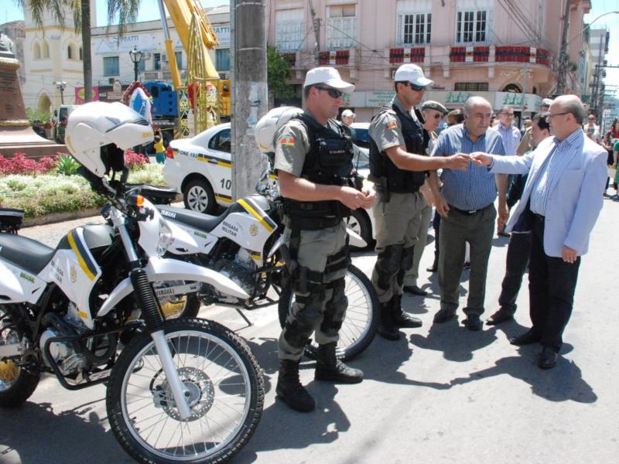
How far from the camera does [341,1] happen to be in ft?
110

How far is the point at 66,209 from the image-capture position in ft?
29.9

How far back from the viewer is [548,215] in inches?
161

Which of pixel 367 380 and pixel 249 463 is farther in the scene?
pixel 367 380

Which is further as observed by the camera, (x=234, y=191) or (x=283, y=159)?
(x=234, y=191)

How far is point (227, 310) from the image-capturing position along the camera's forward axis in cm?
548

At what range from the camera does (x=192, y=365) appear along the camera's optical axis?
3000 mm

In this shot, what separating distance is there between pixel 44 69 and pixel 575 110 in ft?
177

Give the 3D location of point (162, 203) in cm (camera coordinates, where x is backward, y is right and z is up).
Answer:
(-456, -116, 22)

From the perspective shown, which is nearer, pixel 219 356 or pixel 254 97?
pixel 219 356

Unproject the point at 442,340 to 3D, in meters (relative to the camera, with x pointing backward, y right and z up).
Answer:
(-4.70, 1.09, -0.88)

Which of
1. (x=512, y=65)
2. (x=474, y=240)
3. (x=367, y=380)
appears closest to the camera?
(x=367, y=380)

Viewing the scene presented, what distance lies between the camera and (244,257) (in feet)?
14.6

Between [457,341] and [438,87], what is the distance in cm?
2945

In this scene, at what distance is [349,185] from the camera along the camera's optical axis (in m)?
3.58

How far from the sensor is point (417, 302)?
5.71 metres

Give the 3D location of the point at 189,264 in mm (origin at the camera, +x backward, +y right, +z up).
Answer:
(-2973, -616, -169)

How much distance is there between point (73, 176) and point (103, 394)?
302 inches

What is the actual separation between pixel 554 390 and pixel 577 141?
5.60 feet

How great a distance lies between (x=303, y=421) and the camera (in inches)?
134

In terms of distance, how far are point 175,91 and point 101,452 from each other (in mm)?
28857

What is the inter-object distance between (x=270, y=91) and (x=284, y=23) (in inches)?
173

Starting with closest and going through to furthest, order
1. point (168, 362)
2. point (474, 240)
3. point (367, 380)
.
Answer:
point (168, 362)
point (367, 380)
point (474, 240)
